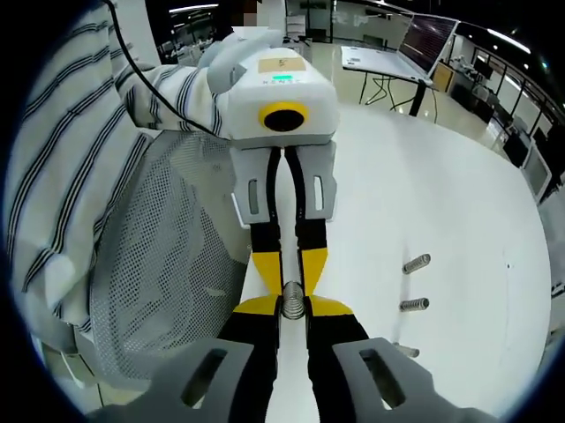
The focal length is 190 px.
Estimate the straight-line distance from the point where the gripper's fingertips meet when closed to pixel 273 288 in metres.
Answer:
0.022

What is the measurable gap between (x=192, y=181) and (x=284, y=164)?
0.179 metres

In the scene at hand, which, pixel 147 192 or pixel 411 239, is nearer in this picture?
pixel 147 192

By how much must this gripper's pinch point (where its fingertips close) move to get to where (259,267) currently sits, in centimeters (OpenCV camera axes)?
(-2.7, -2.2, 1.3)

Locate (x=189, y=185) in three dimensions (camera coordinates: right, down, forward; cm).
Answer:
(-14.3, -4.3, 23.7)

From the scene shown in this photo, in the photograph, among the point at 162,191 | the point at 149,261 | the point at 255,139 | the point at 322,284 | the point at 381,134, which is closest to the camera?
the point at 255,139

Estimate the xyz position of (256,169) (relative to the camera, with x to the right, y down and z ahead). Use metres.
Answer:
(-0.026, -0.036, 0.140)

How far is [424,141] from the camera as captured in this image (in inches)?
15.15

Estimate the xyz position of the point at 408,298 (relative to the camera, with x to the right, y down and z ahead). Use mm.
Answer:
(173, 121, 215)

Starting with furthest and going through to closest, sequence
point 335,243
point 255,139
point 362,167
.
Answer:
1. point 362,167
2. point 335,243
3. point 255,139

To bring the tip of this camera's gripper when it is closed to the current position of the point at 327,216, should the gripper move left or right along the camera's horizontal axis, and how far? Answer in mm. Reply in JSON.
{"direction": "right", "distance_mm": 24}

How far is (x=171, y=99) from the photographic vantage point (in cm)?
17.3

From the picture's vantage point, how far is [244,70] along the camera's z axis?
0.083m

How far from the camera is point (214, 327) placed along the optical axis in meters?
0.225

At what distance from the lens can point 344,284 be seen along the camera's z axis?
0.776ft

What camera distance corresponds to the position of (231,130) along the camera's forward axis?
0.110 metres

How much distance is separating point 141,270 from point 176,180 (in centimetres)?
12.7

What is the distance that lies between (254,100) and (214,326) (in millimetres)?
280

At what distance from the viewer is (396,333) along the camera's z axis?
0.629ft

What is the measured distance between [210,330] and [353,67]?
0.646 meters

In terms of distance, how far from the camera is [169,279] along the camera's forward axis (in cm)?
18.6

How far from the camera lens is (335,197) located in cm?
14.3

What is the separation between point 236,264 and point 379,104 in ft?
3.155

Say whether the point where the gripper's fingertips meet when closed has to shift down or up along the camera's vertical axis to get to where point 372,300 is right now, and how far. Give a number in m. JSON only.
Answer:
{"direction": "down", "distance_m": 0.056}

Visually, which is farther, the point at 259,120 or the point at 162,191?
the point at 162,191

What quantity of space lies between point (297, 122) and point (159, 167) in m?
0.194

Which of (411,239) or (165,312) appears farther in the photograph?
(411,239)
